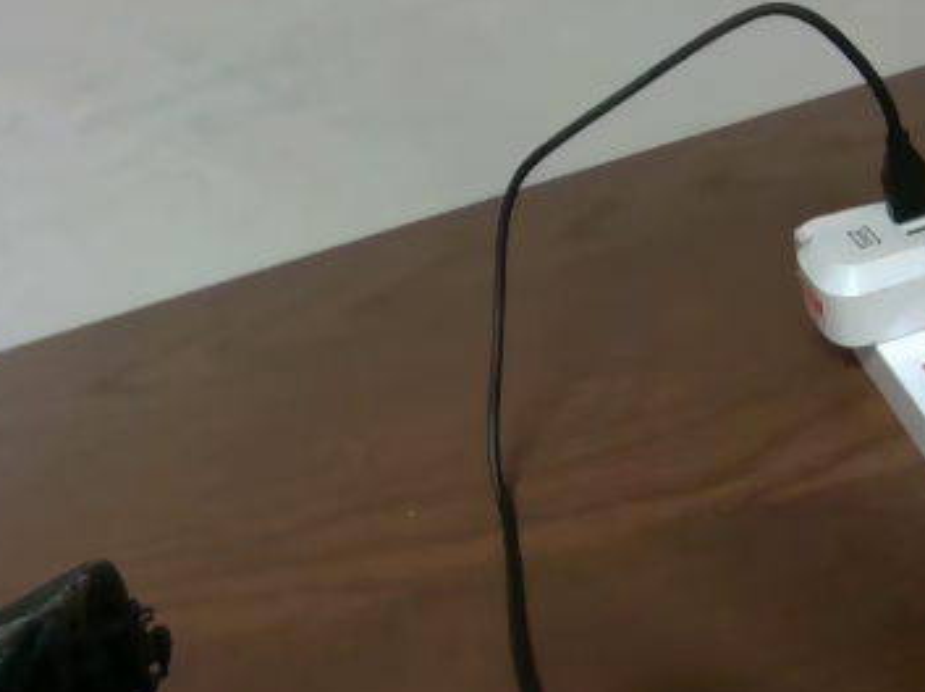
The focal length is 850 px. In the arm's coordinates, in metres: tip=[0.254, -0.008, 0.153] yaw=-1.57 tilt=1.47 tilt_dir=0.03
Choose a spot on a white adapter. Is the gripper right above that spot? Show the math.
White adapter: pixel (894, 276)
Spot straight below the gripper: below the picture
Gap right in the picture ~ 0.103 m
Gap up in the picture ~ 0.213 m
Picture right, in the arm's axes = (cos(yaw), sin(yaw)) = (cos(-1.57), sin(-1.57)) = (0.001, -1.000)
Picture up, in the arm's axes = (-sin(yaw), cos(yaw)) = (1.000, 0.001)
Move = gap right * picture right + gap up * picture up = 0.103 * (0.001, -1.000) + 0.213 * (1.000, 0.001) = (0.213, -0.103) m
New position = tip + move = (0.254, -0.008) + (0.213, -0.103) = (0.467, -0.111) m
Distance to move = sqrt(0.213**2 + (-0.103)**2) = 0.237 m
Lined up (within 0.02 m)? 0.237 >= 0.02, so no
